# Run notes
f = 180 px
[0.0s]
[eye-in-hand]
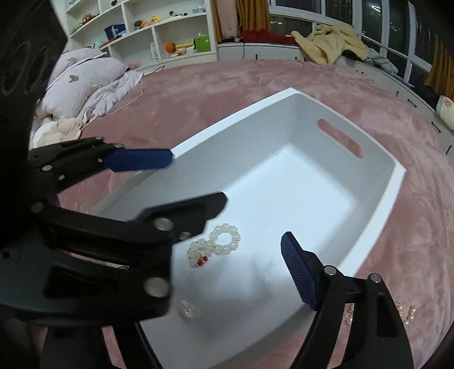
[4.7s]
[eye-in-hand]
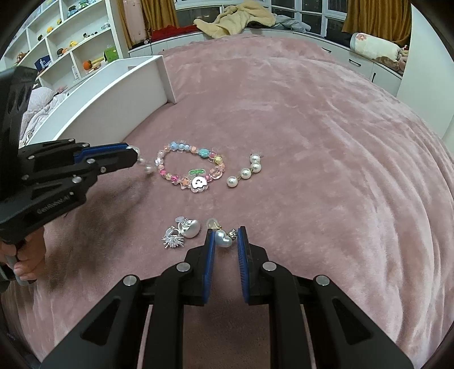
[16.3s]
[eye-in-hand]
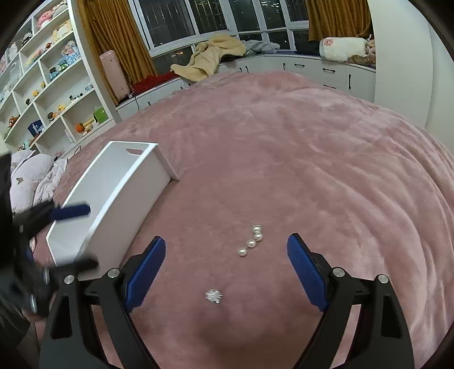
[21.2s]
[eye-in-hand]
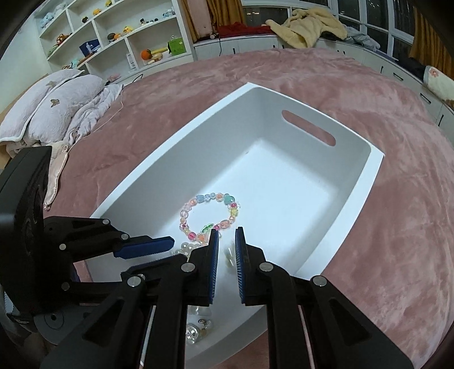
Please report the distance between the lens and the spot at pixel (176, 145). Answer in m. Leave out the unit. 0.170
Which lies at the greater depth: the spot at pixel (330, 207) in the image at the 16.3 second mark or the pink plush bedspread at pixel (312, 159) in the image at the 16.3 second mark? pink plush bedspread at pixel (312, 159) in the image at the 16.3 second mark
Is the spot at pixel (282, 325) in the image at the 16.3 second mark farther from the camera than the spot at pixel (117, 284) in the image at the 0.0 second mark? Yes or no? yes
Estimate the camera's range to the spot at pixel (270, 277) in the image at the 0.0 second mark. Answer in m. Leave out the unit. 0.178
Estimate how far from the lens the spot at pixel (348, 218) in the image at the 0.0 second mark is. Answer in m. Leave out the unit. 0.195
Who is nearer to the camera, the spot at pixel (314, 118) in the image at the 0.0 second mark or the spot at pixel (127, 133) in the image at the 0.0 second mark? spot at pixel (314, 118) in the image at the 0.0 second mark
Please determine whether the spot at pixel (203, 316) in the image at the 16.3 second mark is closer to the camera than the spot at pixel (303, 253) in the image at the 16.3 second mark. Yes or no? no
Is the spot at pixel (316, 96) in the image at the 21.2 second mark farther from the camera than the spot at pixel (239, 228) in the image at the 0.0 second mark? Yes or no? yes
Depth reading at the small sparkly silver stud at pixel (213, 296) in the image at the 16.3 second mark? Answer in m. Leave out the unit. 0.189
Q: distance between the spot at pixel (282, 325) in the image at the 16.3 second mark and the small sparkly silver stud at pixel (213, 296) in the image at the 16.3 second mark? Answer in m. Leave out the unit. 0.092
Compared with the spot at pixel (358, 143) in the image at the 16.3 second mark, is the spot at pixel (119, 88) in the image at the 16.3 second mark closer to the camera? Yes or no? no
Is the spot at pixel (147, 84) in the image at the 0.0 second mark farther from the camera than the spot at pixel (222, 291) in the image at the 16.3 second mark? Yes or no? yes
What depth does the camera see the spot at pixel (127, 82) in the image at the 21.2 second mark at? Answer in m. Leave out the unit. 0.905
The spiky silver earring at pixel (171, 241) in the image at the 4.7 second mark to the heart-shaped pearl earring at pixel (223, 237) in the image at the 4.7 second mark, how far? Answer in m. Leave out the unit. 0.055
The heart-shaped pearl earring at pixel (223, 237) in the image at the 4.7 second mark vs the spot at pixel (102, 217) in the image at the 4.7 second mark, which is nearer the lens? heart-shaped pearl earring at pixel (223, 237) in the image at the 4.7 second mark
